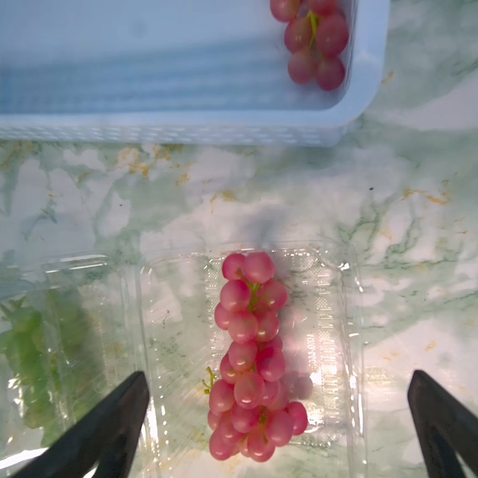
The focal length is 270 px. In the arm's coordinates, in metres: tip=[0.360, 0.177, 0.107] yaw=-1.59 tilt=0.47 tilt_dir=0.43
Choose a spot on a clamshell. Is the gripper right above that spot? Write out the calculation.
Clamshell: pixel (333, 331)
Going straight down, the gripper lands at: (302, 302)
Offset right in the picture ≈ 0.022 m
Offset up in the picture ≈ -0.018 m
Picture right, in the arm's axes = (cos(yaw), sin(yaw)) = (cos(-1.59), sin(-1.59)) = (-0.019, -1.000)
Picture up, in the arm's axes = (-sin(yaw), cos(yaw)) = (1.000, -0.019)
Move = offset right * picture right + offset up * picture up = 0.022 * (-0.019, -1.000) + (-0.018) * (1.000, -0.019) = (-0.018, -0.022) m
New position = tip + move = (0.360, 0.177) + (-0.018, -0.022) = (0.342, 0.155) m
Distance to move = sqrt((-0.018)^2 + (-0.022)^2) = 0.028 m
Lined up (within 0.02 m)? 0.028 >= 0.02, so no
